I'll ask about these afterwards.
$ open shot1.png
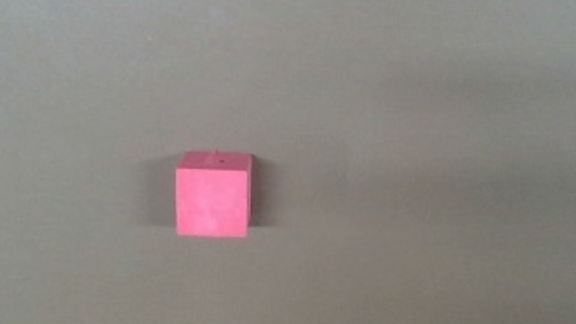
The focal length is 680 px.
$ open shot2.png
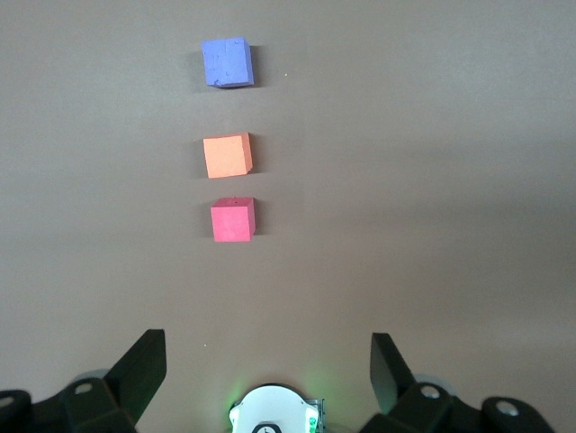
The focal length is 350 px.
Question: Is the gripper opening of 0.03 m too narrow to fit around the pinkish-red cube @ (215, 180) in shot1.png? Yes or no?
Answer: yes

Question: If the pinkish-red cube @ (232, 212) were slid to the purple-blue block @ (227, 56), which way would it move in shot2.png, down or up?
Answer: up

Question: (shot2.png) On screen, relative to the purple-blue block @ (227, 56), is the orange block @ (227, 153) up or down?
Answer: down

